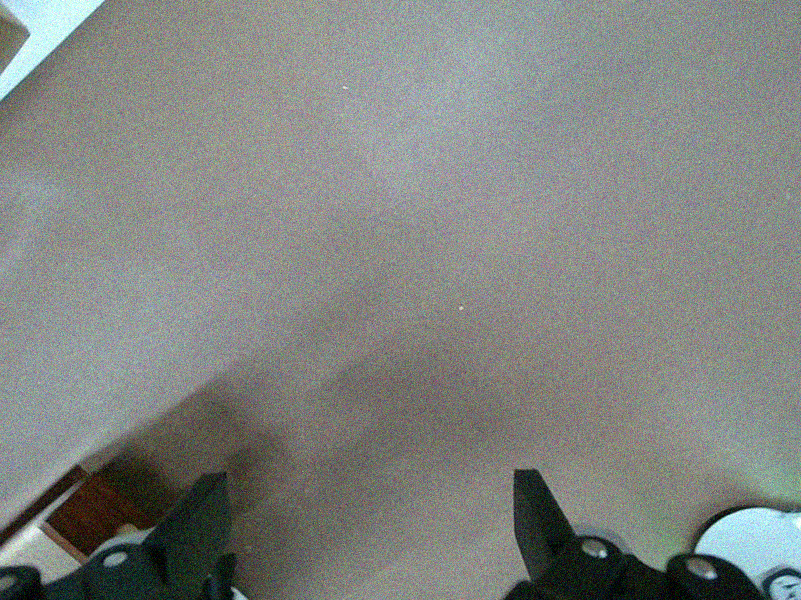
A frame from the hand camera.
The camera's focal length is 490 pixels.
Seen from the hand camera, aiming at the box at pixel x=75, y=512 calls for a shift down.
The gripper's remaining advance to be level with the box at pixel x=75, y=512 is 27.1cm.
